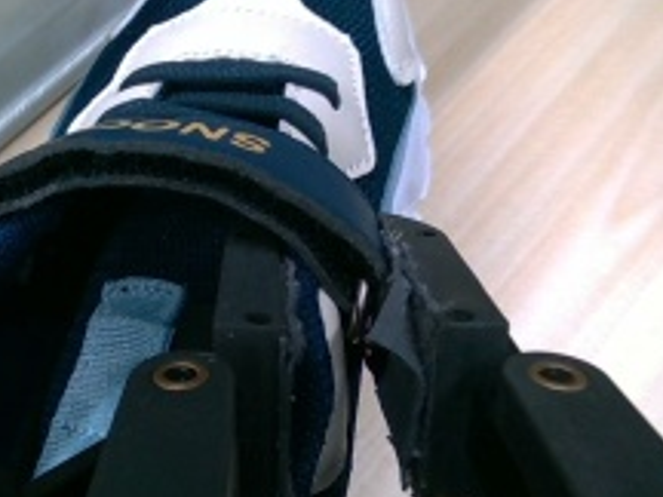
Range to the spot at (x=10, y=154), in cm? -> Roughly 22.9 cm.
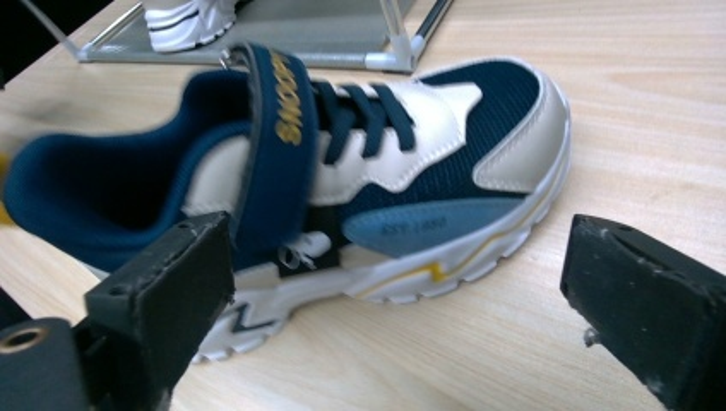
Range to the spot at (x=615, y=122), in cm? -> Roughly 18.2 cm.
